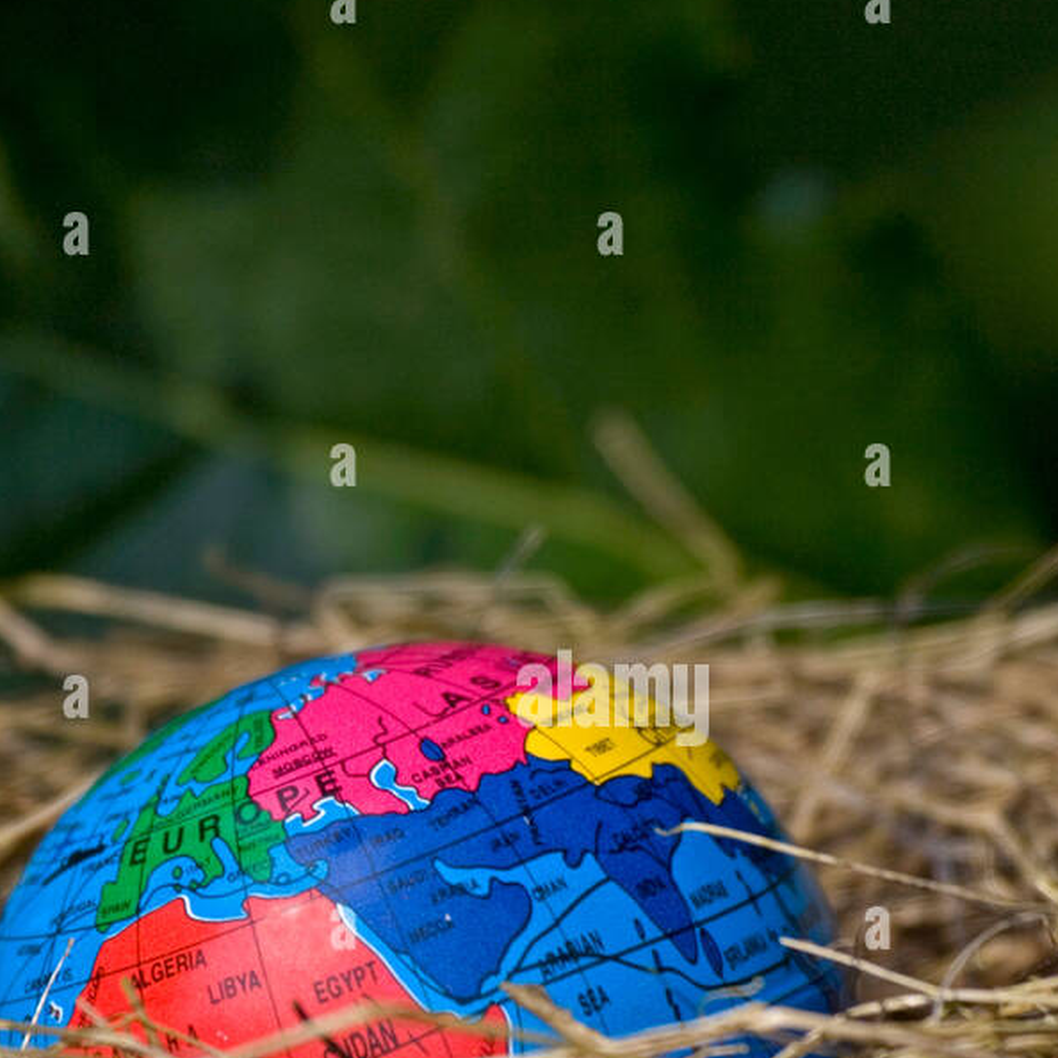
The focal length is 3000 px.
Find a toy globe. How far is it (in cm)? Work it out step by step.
Location: (414, 868)
Edges: (11, 895), (775, 839)
Apparent span = √((775 − 11)² + (895 − 839)²) = 766 px
Real span ≈ 6.6 cm
Distance from the camera = focal length × real span ÷ apparent span = 3000 × 6.6 ÷ 766 = 25.8 cm
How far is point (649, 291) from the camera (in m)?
0.379
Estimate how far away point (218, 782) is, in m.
0.264
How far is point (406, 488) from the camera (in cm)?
37.6
